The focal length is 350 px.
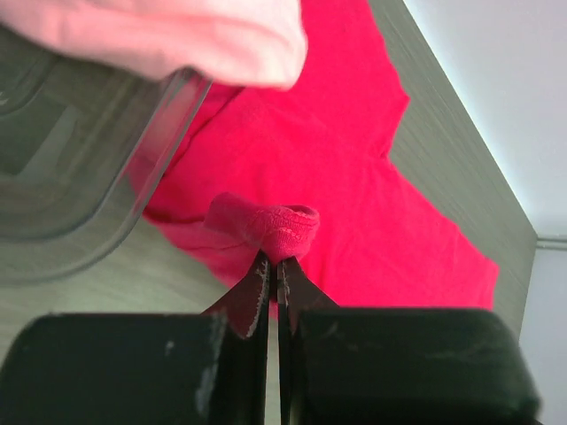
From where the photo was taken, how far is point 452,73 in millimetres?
513

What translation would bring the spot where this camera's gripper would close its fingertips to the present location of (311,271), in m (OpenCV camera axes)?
(0.029, 0.036, 0.182)

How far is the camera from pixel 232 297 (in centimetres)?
9.2

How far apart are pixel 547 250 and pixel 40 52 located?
3.328 ft

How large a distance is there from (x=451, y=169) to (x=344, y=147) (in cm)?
25.2

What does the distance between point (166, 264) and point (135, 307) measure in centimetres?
3.5

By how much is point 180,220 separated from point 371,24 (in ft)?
1.02

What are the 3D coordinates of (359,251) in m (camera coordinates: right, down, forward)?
(0.081, 0.041, 0.379)

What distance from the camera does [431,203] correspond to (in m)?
0.49

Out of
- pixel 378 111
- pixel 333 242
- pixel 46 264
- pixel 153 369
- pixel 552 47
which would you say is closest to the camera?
pixel 153 369

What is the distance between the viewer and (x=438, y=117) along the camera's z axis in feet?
1.63

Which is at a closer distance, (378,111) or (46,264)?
(46,264)

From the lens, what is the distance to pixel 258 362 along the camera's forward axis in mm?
49

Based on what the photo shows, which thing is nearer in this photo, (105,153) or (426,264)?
(105,153)

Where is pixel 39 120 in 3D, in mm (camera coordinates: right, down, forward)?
(-141, -54, 197)

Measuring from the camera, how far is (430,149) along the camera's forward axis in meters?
0.48

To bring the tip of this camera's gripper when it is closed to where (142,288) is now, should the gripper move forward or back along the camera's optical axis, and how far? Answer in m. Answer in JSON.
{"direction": "forward", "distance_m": 0.087}

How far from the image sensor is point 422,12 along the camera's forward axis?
1.470 ft

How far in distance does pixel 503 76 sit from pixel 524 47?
1.97 inches

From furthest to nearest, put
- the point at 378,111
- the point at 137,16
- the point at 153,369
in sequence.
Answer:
the point at 378,111, the point at 137,16, the point at 153,369

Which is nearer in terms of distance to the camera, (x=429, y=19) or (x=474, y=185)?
(x=429, y=19)

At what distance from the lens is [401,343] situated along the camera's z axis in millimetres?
33

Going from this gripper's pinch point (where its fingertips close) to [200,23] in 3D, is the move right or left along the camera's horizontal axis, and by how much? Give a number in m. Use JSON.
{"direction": "left", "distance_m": 0.034}

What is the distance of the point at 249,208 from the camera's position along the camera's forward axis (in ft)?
0.49

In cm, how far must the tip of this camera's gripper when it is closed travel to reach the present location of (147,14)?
12.3

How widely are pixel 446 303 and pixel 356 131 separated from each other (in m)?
0.30

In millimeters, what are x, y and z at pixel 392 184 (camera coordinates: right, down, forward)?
(131, -36, 418)
